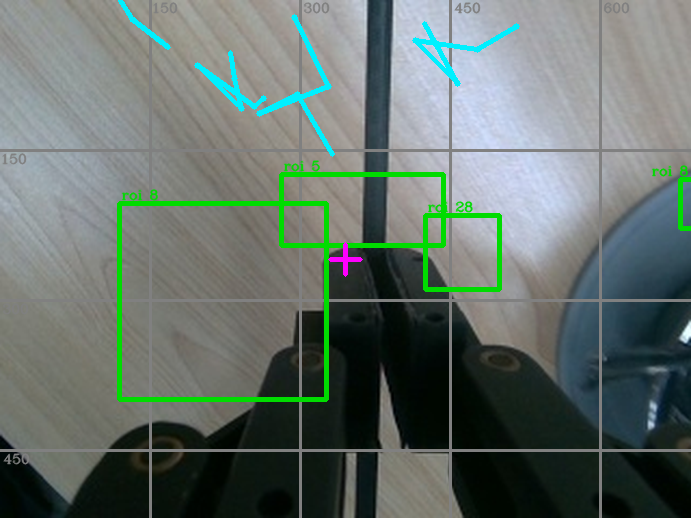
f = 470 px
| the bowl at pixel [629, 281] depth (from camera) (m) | 0.194 |
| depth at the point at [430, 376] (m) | 0.076 |
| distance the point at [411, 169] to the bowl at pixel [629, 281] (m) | 0.101 |
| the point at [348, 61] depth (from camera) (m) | 0.176 |
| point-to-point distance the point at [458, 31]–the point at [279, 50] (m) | 0.067 |
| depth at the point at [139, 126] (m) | 0.180 |
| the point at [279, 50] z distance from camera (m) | 0.174 |
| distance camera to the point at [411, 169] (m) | 0.186 |
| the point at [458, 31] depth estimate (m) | 0.174 |
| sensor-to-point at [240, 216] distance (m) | 0.189 |
